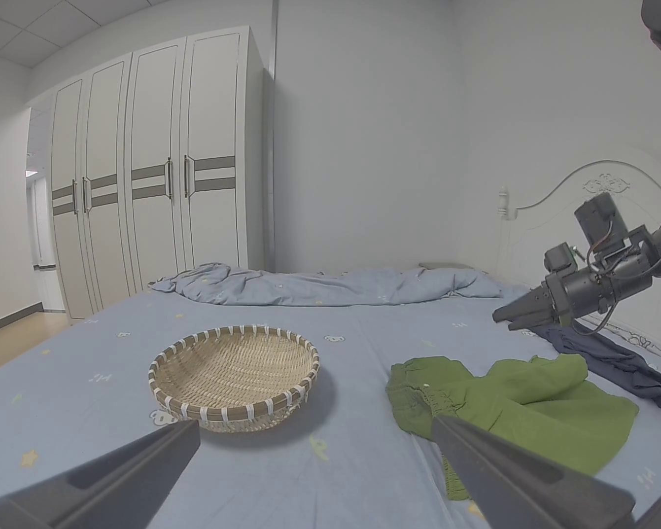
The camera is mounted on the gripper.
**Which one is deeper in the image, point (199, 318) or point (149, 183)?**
point (149, 183)

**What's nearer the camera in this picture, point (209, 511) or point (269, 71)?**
point (209, 511)

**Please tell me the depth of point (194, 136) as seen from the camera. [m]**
1.27

